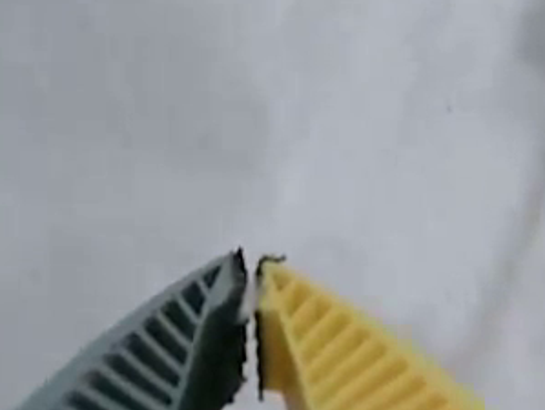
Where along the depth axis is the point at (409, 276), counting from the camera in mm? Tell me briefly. I'd say 153 mm.
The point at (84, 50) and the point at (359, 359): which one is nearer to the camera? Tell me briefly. The closer one is the point at (359, 359).
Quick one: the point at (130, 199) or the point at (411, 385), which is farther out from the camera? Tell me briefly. The point at (130, 199) is farther.
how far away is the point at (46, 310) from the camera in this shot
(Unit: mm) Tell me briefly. Estimated at 156 mm.
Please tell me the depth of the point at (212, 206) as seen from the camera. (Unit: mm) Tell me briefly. It's about 151 mm away.
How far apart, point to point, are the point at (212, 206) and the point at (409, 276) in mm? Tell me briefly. Roughly 38 mm.
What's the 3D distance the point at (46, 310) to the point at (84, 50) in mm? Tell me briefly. approx 48 mm
